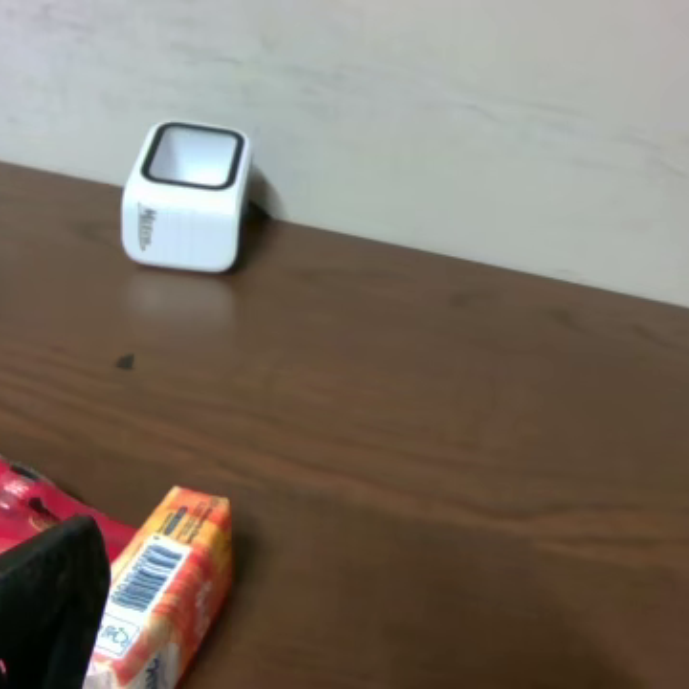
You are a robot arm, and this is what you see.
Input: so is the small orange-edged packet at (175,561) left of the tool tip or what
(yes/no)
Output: yes
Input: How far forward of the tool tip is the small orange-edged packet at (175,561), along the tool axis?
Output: 3.6 in
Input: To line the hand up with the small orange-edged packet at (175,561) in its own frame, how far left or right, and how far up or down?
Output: left by 3.2 in and down by 3.4 in
